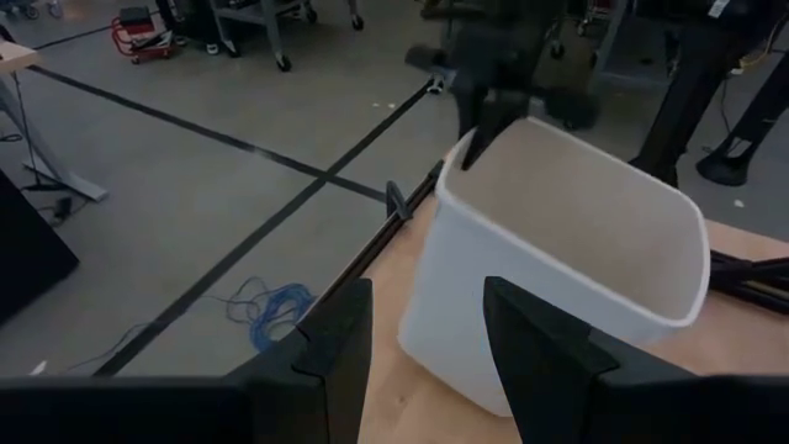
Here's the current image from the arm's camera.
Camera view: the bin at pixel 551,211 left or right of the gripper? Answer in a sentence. The side of the gripper that the bin at pixel 551,211 is on is the right.
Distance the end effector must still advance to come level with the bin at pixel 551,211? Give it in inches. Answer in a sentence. For the fingertips to be even with the bin at pixel 551,211, the arm must advance 12.2 in.
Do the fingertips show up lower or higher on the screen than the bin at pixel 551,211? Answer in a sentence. In the image, the fingertips appear lower than the bin at pixel 551,211.
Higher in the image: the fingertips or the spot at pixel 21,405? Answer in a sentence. The fingertips are higher in the image.
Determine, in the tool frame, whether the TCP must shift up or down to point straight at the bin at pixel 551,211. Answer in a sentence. For pointing at the bin at pixel 551,211, the required vertical shift in the gripper's own frame is down.
